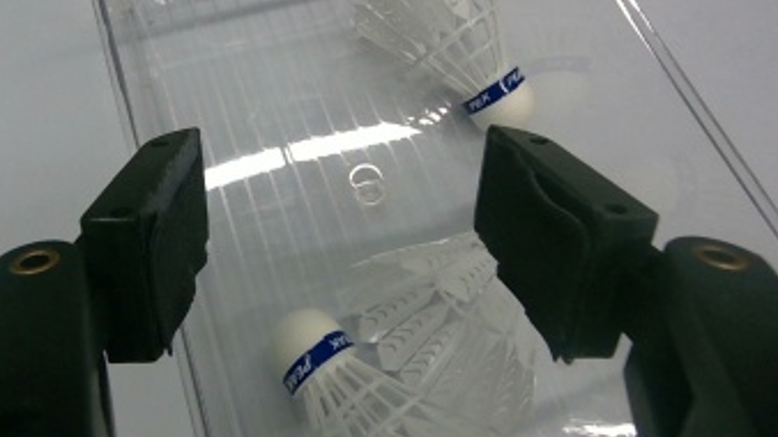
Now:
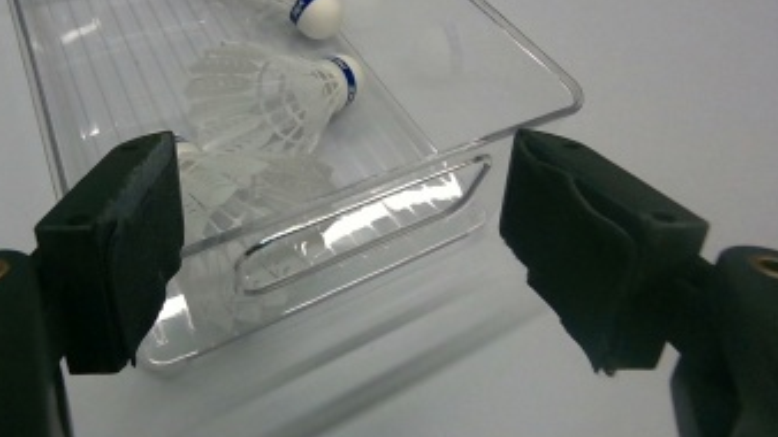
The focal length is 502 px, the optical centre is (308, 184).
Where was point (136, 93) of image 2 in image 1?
[265, 197]
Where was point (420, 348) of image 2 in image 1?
out of view
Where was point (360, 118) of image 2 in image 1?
hidden
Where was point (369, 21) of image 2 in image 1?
[552, 92]
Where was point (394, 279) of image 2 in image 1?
out of view
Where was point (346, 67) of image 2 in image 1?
hidden
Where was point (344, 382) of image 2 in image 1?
out of view
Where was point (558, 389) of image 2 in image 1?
out of view
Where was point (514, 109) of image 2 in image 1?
hidden
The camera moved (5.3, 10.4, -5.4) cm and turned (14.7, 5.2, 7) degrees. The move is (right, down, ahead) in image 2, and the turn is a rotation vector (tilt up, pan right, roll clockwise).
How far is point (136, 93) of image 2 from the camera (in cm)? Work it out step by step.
Match in image 1: (265, 197)
Lens distortion: small
Corrected for the turn = (265, 197) rotated by (-14.7, -5.2, -7) degrees = (226, 339)
Disparity in y = 339 - 93 = 246 px
Pixels from centre = 339 - 184 = 155 px
Depth = (focal length × move down - pixels from centre × move ahead) / disparity = (502 × 10.4 - 155 × (-5.4)) / 246 = (5220.8 - (-837)) / 246 = 6057.8 / 246 = 24.6 cm
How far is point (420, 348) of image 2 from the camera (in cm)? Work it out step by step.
Match in image 1: out of view, so can't triangulate
Depth by eye ≈ 18.5 cm
